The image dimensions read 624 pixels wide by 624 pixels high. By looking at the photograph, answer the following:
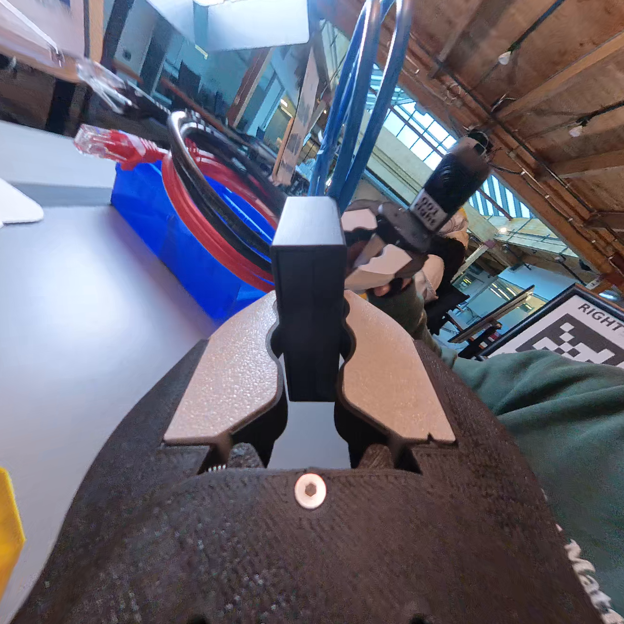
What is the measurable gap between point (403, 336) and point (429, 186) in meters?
0.24

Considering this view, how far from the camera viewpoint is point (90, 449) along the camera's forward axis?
0.573 ft

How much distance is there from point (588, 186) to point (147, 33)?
748.3 cm

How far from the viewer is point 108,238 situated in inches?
13.45

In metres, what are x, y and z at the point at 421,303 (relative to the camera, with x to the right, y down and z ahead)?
(0.163, -0.013, 0.390)

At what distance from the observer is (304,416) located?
32.3 centimetres

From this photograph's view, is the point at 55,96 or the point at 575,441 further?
the point at 55,96

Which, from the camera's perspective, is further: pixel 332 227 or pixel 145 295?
pixel 145 295

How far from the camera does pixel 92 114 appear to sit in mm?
576

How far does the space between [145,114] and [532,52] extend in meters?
4.75

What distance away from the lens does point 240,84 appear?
4599 mm

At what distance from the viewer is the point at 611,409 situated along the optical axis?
0.958 ft

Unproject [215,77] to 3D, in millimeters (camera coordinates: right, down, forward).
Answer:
(-1616, -3940, 4405)

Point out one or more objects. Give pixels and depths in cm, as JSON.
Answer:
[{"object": "grey tabletop", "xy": [84, 320], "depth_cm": 23.8}, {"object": "green sleeve", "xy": [540, 405], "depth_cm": 33.1}, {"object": "black switch", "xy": [309, 304], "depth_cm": 9.5}, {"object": "blue bin", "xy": [158, 219], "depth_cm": 36.1}]

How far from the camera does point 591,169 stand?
11.232 feet

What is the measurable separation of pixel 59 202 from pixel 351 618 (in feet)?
1.58

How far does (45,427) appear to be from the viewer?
169 mm

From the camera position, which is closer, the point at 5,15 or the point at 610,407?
the point at 5,15
